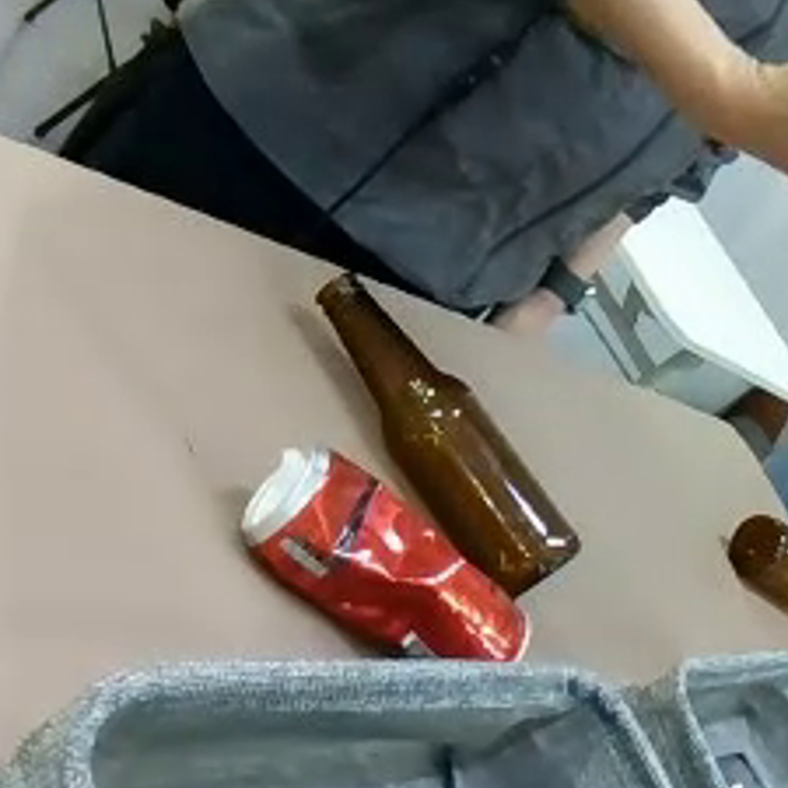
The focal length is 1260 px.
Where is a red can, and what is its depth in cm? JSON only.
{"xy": [334, 530], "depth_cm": 49.9}
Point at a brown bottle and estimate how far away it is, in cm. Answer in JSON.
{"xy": [474, 481], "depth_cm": 62.3}
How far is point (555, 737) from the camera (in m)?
0.505
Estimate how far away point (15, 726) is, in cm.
36.6
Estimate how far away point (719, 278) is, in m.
1.804
